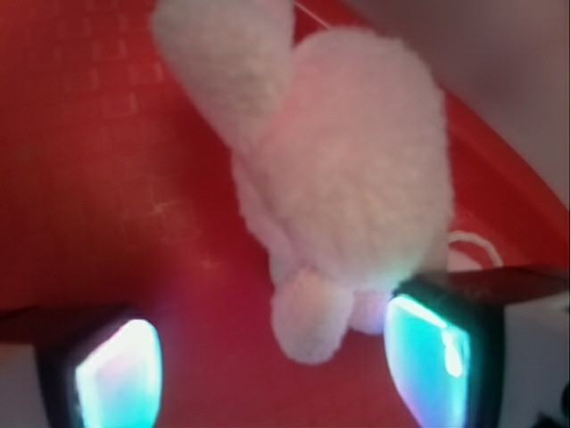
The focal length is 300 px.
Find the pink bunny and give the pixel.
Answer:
(343,177)

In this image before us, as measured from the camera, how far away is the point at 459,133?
0.09 metres

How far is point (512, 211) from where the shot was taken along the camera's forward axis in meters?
0.10

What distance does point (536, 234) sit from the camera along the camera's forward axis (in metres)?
0.10
